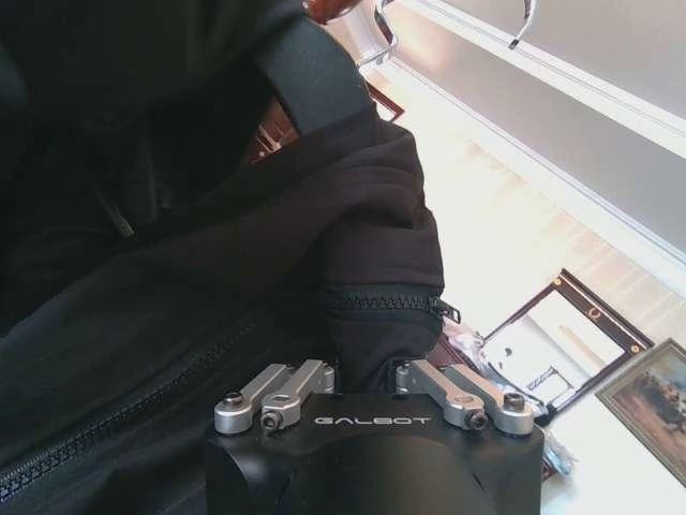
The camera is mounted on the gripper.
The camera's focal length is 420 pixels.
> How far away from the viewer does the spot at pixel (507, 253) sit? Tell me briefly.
The depth is 3.48 m.
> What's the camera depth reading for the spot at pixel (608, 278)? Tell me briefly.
Somewhere near 3.09 m.
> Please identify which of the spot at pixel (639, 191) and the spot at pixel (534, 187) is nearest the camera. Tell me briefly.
Closer: the spot at pixel (639, 191)
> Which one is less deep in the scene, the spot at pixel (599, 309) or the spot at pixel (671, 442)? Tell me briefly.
It looks like the spot at pixel (671, 442) is nearer.
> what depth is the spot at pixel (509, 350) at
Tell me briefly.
Its depth is about 3.14 m.
